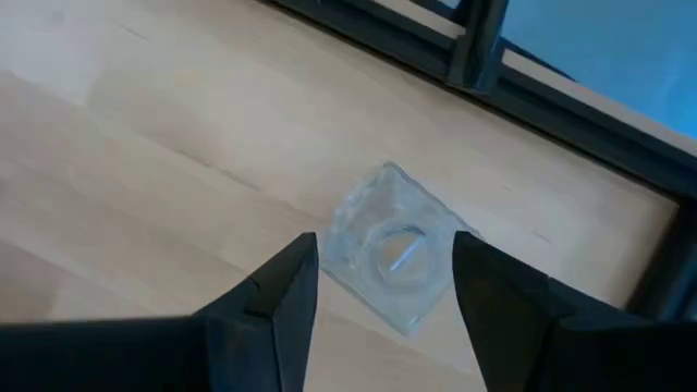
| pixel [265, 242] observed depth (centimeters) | 21.1 |
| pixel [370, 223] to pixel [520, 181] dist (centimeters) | 9.1 |
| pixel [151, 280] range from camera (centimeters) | 21.3 |
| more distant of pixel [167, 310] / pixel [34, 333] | pixel [167, 310] |
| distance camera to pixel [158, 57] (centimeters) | 20.6 |
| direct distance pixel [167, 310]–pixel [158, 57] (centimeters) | 15.2 |
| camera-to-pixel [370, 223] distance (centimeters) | 20.9 |
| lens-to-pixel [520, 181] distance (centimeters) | 20.6 |
